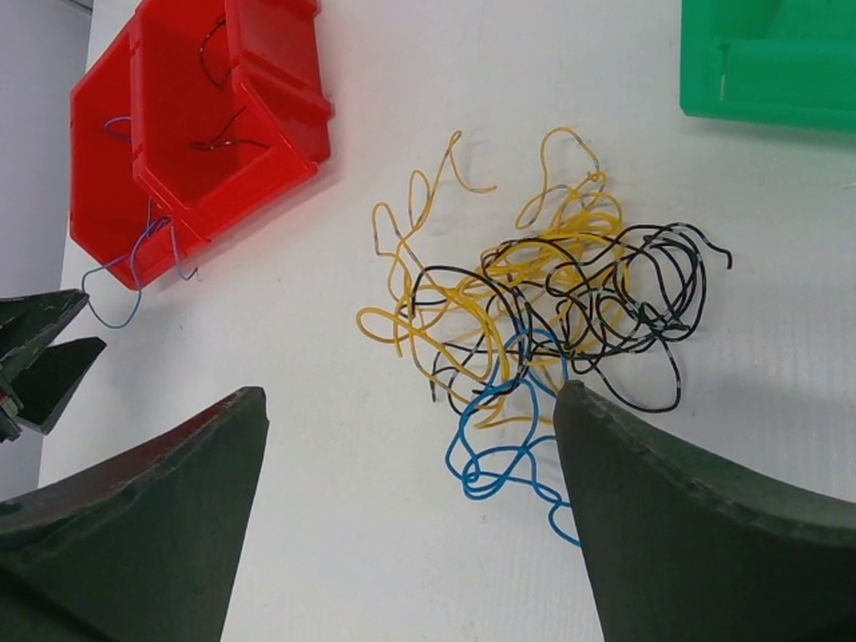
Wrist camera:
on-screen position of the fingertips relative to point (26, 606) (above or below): Above.
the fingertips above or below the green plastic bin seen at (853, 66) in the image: Below.
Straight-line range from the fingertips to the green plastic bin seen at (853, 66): 171 mm.
